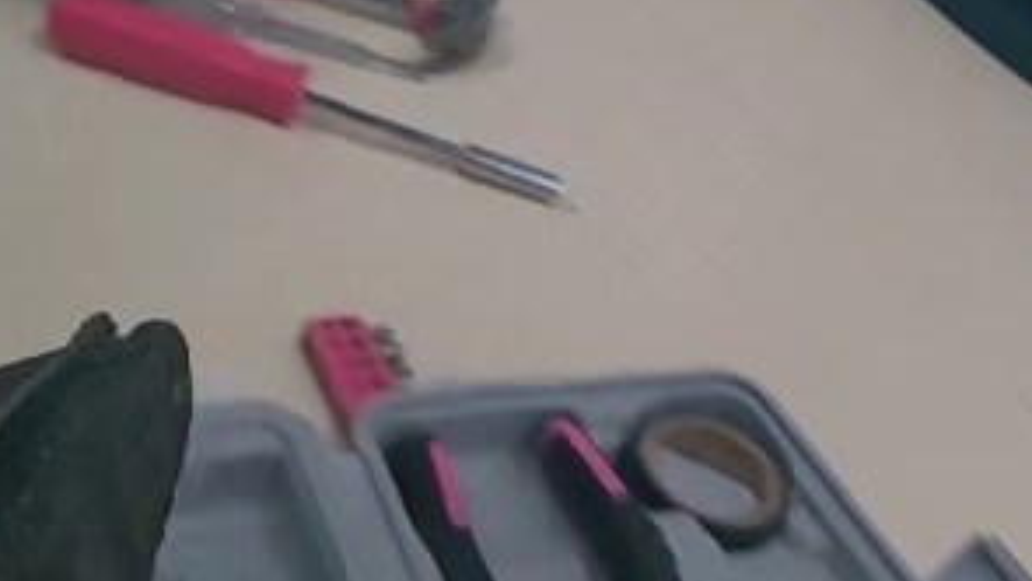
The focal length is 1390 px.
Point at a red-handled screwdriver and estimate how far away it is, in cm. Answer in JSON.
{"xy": [117, 33], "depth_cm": 44.3}
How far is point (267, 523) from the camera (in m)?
0.301
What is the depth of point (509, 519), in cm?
32.5
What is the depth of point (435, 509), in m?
0.312
